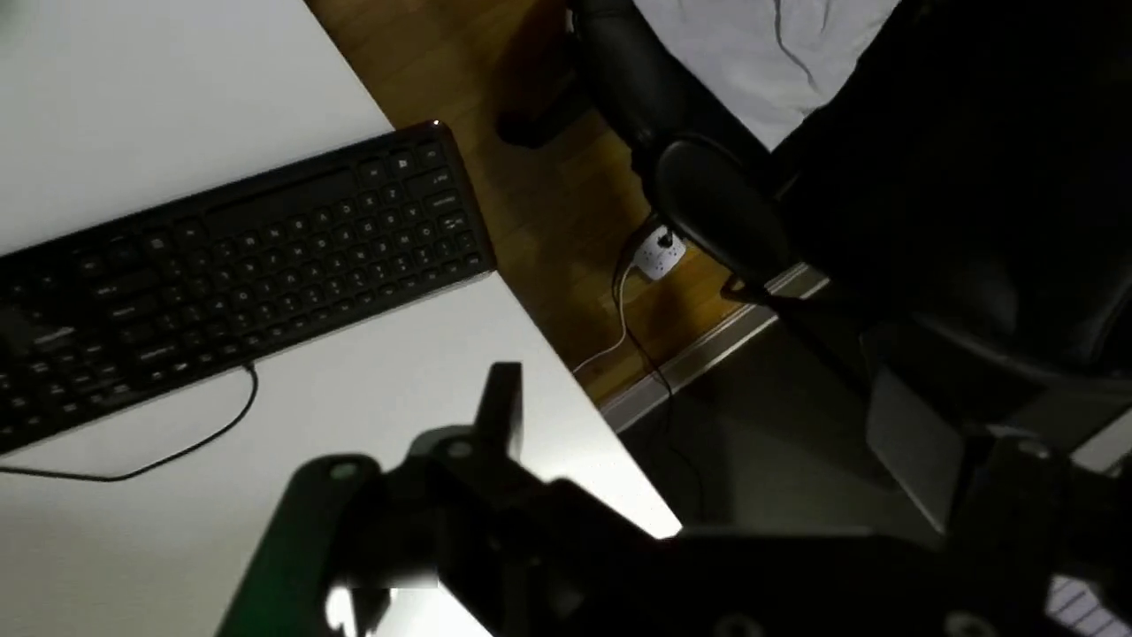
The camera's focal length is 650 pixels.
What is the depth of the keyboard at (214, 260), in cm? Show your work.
Real size ≈ 13.5 cm
Edge pixels: (191, 197), (250, 360)
Apparent size = sqrt((250 - 191)^2 + (360 - 197)^2) = 173 px
Distance = focal length * real size / apparent size = 650 * 13.5 / 173 = 50.7 cm
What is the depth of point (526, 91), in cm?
128.9
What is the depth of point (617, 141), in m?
1.400
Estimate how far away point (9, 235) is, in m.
0.460
